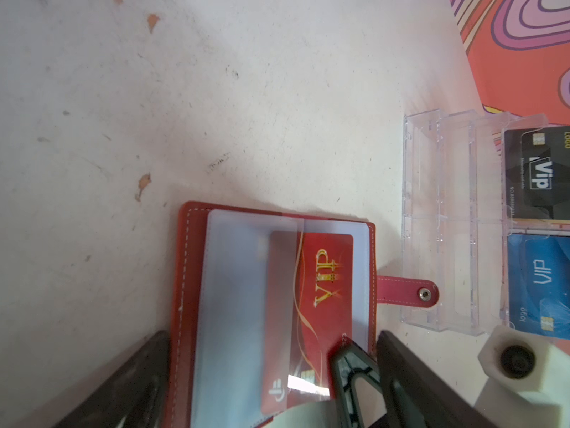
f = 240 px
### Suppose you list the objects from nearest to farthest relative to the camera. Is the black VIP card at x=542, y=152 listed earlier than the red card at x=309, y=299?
No.

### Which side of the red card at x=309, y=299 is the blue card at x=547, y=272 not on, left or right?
Left.

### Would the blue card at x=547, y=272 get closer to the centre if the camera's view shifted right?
Yes.

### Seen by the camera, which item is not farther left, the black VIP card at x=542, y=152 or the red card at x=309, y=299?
The black VIP card.

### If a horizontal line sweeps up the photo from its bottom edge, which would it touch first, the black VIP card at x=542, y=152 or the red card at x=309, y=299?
The red card.

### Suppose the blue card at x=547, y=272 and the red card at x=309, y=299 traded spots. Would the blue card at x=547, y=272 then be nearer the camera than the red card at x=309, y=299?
Yes.

